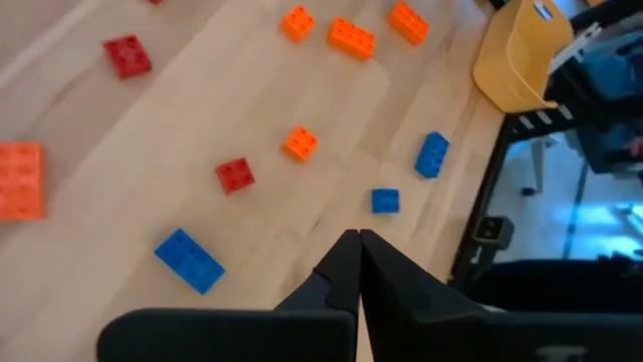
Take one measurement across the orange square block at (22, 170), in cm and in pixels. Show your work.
Physical size ≈ 6.4 cm
Endpoints: (22, 142), (22, 219)
Apparent size = 219 − 142 = 77 px
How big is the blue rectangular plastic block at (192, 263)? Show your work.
Physical size ≈ 6.2 cm
Endpoints: (167, 239), (213, 283)
Apparent size = √((213 − 167)² + (283 − 239)²) = 64 px
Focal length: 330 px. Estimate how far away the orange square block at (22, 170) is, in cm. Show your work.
Depth = focal length × physical size / apparent size = 330 × 6.4 / 77 = 27.4 cm
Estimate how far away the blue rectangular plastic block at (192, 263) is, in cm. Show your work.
Depth = focal length × physical size / apparent size = 330 × 6.2 / 64 = 32.0 cm
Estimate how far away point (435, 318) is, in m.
0.049
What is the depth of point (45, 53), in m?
0.295
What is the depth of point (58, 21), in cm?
30.3
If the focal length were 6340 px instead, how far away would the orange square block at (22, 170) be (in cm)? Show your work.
Depth = focal length × physical size / apparent size = 6340 × 6.4 / 77 = 527.0 cm
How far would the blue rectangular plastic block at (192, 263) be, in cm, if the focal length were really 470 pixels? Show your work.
Depth = focal length × physical size / apparent size = 470 × 6.2 / 64 = 45.5 cm
